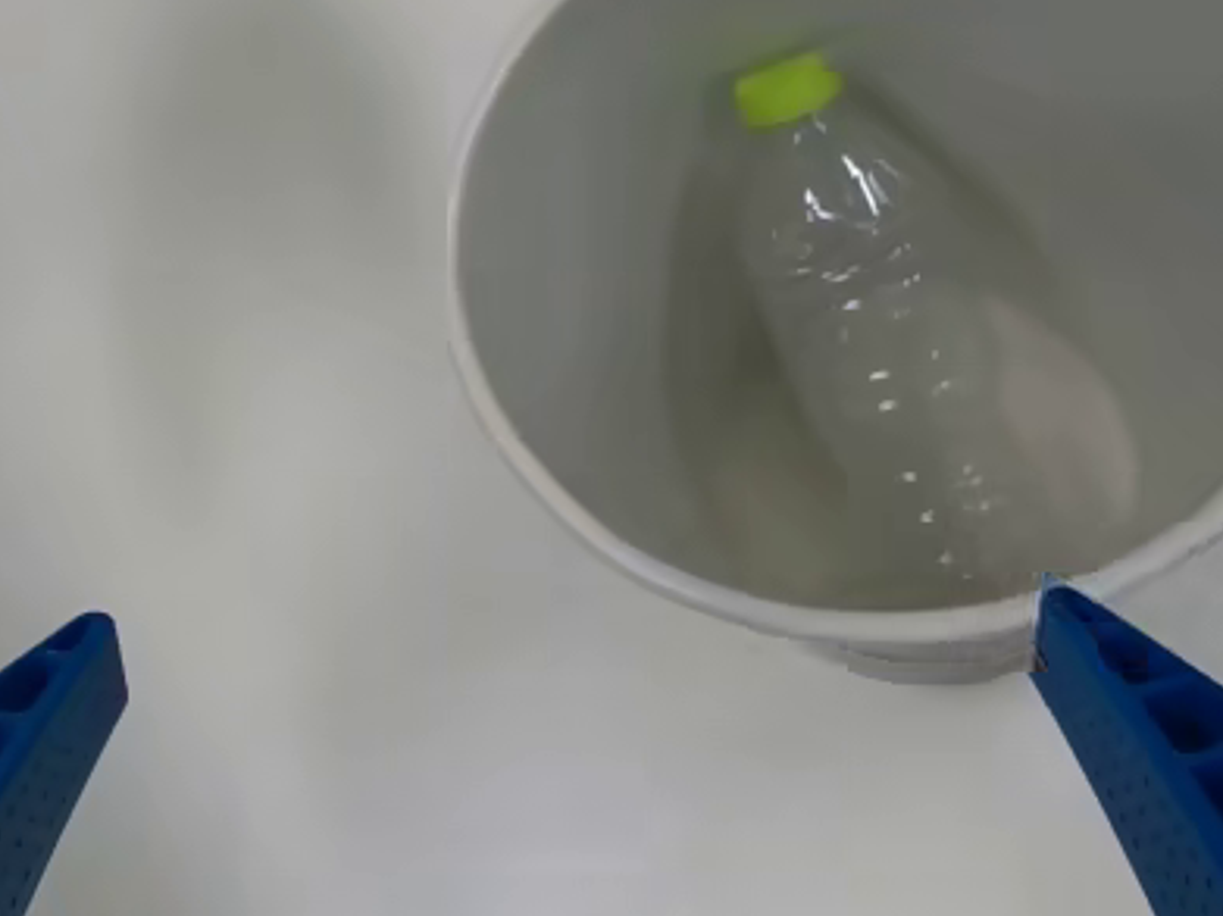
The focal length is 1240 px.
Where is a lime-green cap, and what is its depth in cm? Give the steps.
Position in the image: (792, 89)
Edges: (736, 107), (837, 74)
Apparent size = sqrt((837 - 736)^2 + (107 - 74)^2) = 106 px
True size ≈ 3.2 cm
Distance = focal length * true size / apparent size = 1240 * 3.2 / 106 = 37.4 cm
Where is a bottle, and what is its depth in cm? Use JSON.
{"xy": [880, 295], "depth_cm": 37.1}
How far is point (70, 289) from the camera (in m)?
0.651
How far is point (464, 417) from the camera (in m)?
0.551
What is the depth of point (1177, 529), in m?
0.226
